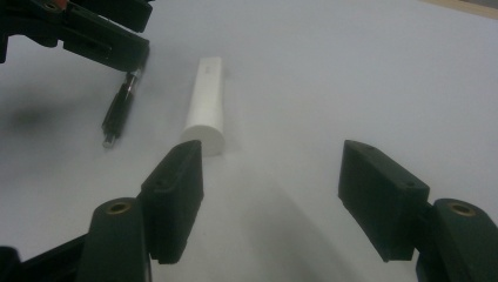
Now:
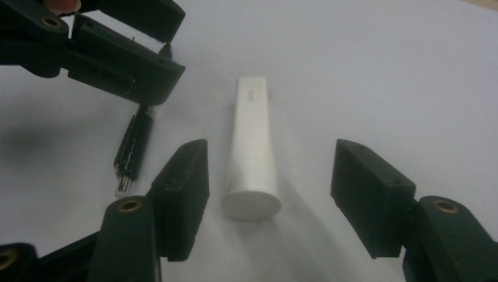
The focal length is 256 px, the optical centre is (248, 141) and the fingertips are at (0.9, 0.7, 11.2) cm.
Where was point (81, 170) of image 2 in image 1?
[76, 134]
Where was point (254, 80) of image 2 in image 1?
[211, 59]
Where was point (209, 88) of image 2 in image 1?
[179, 72]
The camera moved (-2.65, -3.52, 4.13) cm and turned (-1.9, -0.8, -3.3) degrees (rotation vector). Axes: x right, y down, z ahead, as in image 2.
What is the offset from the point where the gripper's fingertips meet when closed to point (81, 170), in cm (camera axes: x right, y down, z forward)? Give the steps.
Match in image 1: (76, 134)
Lens distortion: small
Without the rotation = (76, 134) rotated by (1.9, 0.8, 3.3) degrees = (82, 116)
Shift in y = 116 − 170 = -54 px
Pixels from centre = 116 − 141 = -25 px
Depth = (focal length × move down − pixels from centre × move ahead) / shift = (256 × (-3.52) − (-25) × 4.13) / (-54) = (-901.12 − (-103.25)) / (-54) = -797.87 / (-54) = 14.8 cm
Right of the camera = (x − centre x) × depth / focal length = (81 − 248) × 14.8 / 256 = -9.7 cm
Down from the camera = (y − centre y) × depth / focal length = (170 − 141) × 14.8 / 256 = 1.7 cm
Offset = (right, down, depth) − fingertips = (-9.7, 1.7, 14.8) − (0.9, 0.7, 11.2) = (-10.6, 1.0, 3.6) cm
Between the fingers? no
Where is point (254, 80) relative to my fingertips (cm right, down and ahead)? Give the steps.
Match in image 1: (211, 59)
Lens distortion: small
Without the rotation = (211, 59) rotated by (1.9, 0.8, 3.3) degrees = (219, 48)
Shift in x = 219 − 254 = -35 px
Pixels from centre = 219 − 248 = -29 px
Depth = (focal length × move right − pixels from centre × move ahead) / shift = (256 × (-2.65) − (-29) × 4.13) / (-35) = (-678.4 − (-119.77)) / (-35) = -558.63 / (-35) = 16.0 cm
Right of the camera = (x − centre x) × depth / focal length = (254 − 248) × 16.0 / 256 = 0.4 cm
Down from the camera = (y − centre y) × depth / focal length = (80 − 141) × 16.0 / 256 = -3.8 cm
Offset = (right, down, depth) − fingertips = (0.4, -3.8, 16.0) − (0.9, 0.7, 11.2) = (-0.5, -4.5, 4.8) cm
Between the fingers? no
